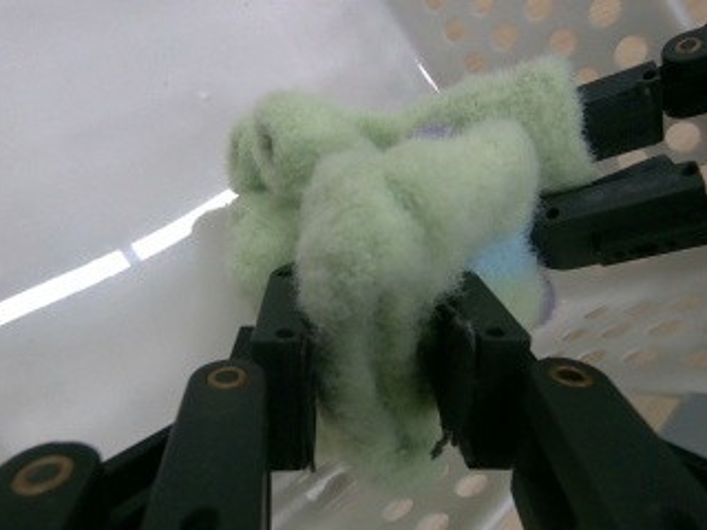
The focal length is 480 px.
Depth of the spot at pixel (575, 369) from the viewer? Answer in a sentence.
The camera is separated from the spot at pixel (575, 369) by 69 mm.
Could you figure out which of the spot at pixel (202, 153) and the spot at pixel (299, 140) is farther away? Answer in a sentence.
As for the spot at pixel (202, 153) and the spot at pixel (299, 140), the farther away is the spot at pixel (202, 153).
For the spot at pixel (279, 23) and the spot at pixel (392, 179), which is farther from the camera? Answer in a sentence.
Of the spot at pixel (279, 23) and the spot at pixel (392, 179), the one with the larger depth is the spot at pixel (279, 23).
